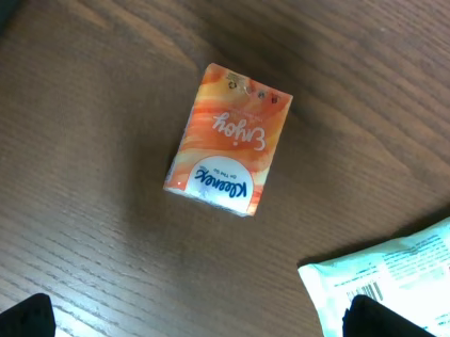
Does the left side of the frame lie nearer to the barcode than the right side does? no
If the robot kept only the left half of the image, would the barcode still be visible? no
